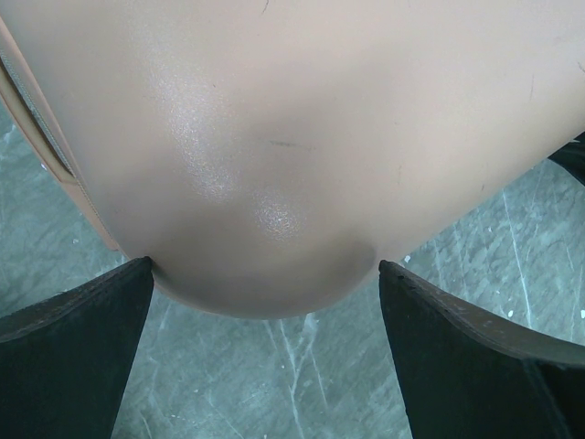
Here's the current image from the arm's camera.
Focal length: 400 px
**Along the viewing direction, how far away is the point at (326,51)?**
From the lens, the point at (326,51) is about 5.5 inches away.

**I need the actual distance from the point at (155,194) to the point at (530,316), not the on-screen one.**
From the point at (155,194) to the point at (530,316) it is 18.0 inches.

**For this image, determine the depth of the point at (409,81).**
The point at (409,81) lies at roughly 5.9 inches from the camera.

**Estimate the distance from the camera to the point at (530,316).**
Looking through the camera, the point at (530,316) is about 17.6 inches away.

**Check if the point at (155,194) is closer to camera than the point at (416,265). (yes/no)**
yes

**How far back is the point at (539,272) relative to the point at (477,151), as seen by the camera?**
The depth of the point at (539,272) exceeds that of the point at (477,151) by 11.4 inches.

